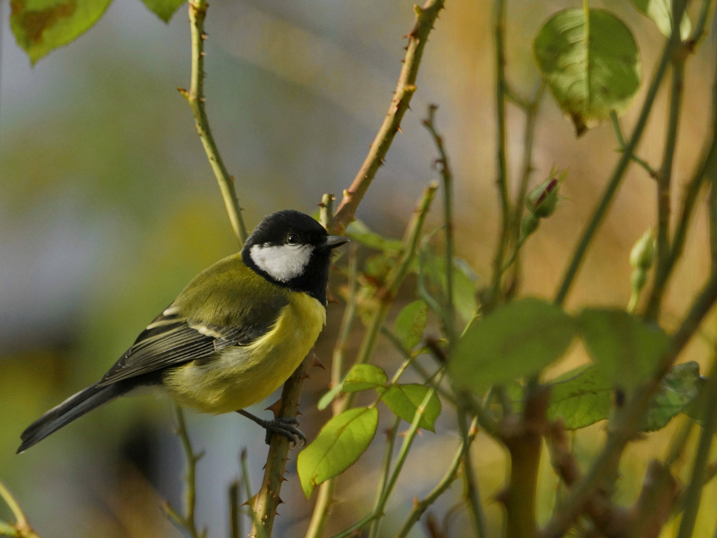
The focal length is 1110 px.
Teleop here, how wide is the great tit bird at pixel (226, 331) so I can set the jaws? Answer in metres. About 0.063m.
Give me the longest visible dimension of the great tit bird at pixel (226, 331). Answer in metres. About 0.130m.
